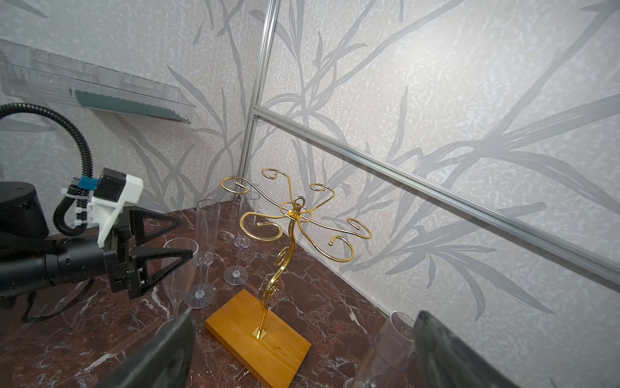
Operator: Work out how far the spot at (421, 354) is from the camera's viewpoint. In cm, please. Answer in a sentence.
Robot: The spot at (421, 354) sits about 8.7 centimetres away.
Operator: Which is the closer of the two, the spot at (334, 182) or the spot at (211, 249)? Tell me briefly.
Robot: Looks like the spot at (211, 249).
Operator: I'm trying to figure out if the spot at (418, 348) or the spot at (395, 181) is closer to the camera. Which? Answer in a sentence.
Robot: The spot at (418, 348) is nearer.
Operator: Does the camera see the spot at (454, 16) from a shorter distance than the spot at (431, 368)? Reply YES or NO.
Robot: NO
Operator: How far is the spot at (454, 16) located from the spot at (431, 368) (cm)? Tell me briefly.
Robot: Just about 71.2 centimetres.
